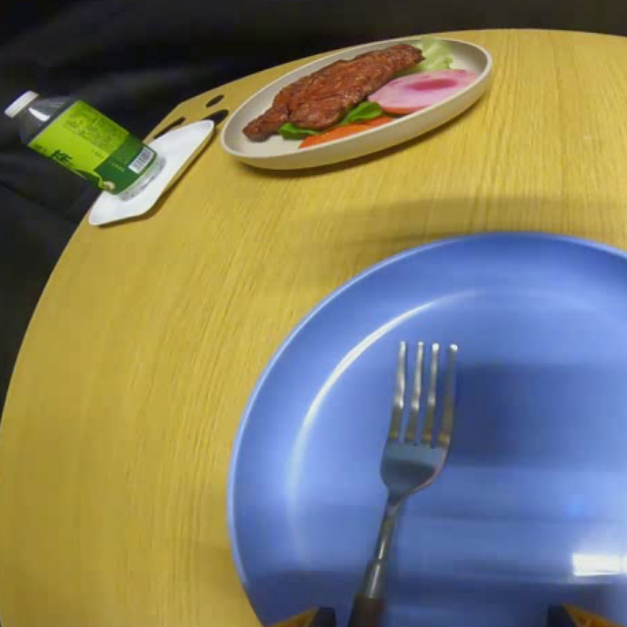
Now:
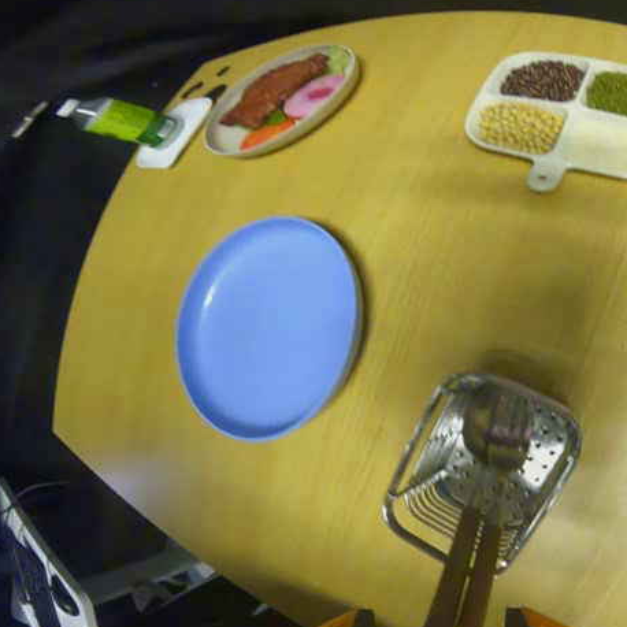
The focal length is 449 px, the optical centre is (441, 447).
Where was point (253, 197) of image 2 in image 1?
[349, 225]
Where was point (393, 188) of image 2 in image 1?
out of view
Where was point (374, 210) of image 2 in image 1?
out of view
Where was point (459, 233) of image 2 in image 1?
out of view
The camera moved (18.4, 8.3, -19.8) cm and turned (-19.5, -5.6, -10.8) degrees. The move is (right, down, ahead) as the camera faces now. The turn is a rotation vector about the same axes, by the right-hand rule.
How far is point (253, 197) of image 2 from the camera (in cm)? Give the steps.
Match in image 1: (349, 225)
Lens distortion: too large to triangulate
Depth by eye ≈ 34.6 cm
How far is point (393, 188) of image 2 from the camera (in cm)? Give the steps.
Match in image 1: out of view, so can't triangulate
Depth by eye ≈ 30.0 cm
